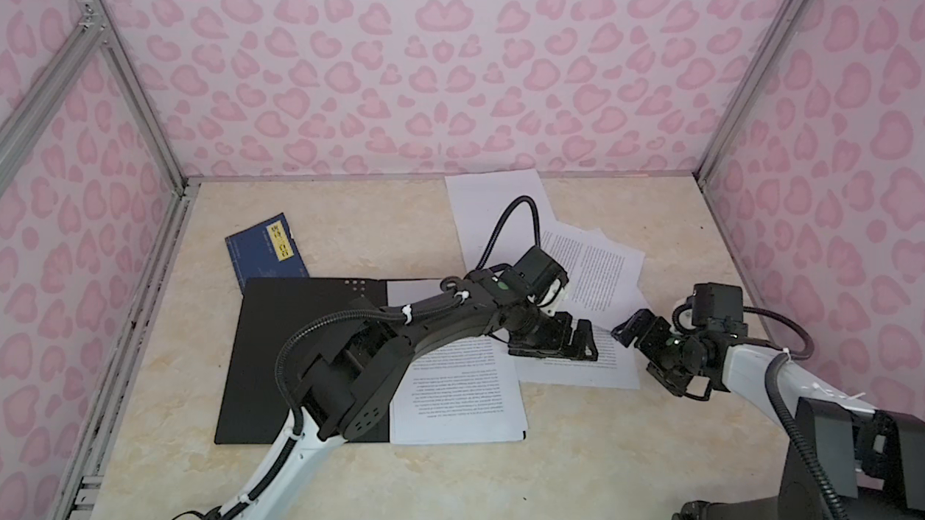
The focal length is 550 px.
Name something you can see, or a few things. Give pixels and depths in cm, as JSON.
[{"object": "red folder black inside", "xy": [270, 300], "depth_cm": 104.2}]
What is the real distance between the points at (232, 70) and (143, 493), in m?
0.74
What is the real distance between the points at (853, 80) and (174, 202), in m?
1.31
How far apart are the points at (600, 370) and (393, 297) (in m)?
0.39
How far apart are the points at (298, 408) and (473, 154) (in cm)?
75.4
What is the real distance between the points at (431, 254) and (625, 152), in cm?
49.8
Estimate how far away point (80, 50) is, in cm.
87.8
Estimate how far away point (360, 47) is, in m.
1.03
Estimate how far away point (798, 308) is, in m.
0.99
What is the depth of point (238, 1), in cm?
95.7
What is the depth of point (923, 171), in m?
0.75
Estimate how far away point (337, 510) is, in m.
0.81
